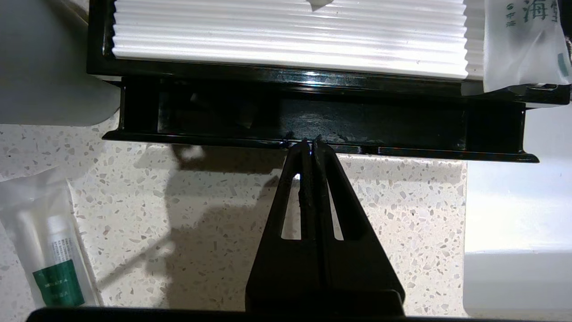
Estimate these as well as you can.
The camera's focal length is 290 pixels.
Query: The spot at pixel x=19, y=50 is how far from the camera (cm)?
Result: Roughly 9.8 centimeters.
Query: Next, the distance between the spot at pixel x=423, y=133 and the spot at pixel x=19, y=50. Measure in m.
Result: Somewhere around 0.197 meters.
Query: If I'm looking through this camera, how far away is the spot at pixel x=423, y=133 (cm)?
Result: It's 18.2 centimeters away.
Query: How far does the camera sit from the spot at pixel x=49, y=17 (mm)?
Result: About 106 millimeters from the camera.
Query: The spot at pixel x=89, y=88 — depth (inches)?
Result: About 5.7 inches.
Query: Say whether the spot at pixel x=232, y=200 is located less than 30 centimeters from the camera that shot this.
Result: Yes
